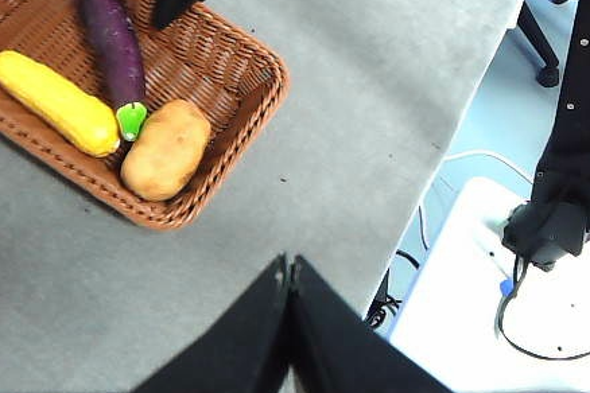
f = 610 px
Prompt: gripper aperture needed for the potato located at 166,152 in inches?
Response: 2.1 inches

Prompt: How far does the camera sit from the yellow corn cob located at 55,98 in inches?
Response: 20.4 inches

